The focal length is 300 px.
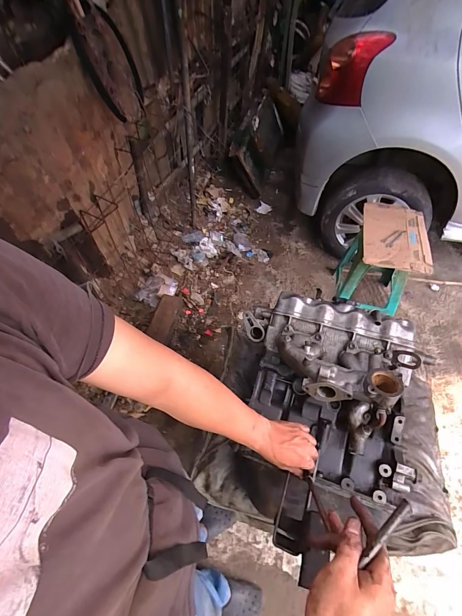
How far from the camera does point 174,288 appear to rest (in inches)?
64.08

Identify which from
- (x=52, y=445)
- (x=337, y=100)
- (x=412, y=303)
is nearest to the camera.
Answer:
(x=52, y=445)

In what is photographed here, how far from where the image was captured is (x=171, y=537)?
1.384ft

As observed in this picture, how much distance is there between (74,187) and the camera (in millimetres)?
1012

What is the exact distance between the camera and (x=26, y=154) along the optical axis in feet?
2.69

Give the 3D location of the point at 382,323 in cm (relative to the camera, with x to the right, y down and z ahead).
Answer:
(33.6, 3.4, 66.0)

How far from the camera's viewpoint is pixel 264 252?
6.175 feet

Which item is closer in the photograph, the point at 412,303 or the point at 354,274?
the point at 354,274

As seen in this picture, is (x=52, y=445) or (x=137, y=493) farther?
(x=137, y=493)

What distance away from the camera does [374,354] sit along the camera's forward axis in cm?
61.7

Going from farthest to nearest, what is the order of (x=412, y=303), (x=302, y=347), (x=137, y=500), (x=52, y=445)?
(x=412, y=303), (x=302, y=347), (x=137, y=500), (x=52, y=445)

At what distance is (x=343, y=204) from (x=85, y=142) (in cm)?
126.9

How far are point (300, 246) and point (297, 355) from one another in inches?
56.93

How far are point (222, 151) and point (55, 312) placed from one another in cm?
208.5

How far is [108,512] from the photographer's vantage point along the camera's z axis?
0.30 m

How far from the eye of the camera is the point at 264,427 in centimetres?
53.5

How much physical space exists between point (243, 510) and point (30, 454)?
2.109ft

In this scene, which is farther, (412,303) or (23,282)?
(412,303)

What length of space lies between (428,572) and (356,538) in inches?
44.53

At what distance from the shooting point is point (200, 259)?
1.78 metres

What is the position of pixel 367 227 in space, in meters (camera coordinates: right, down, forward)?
(0.658, -0.388, 1.435)

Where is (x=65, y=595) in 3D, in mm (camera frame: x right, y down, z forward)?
(-129, 226, 241)

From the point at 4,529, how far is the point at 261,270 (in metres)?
1.70
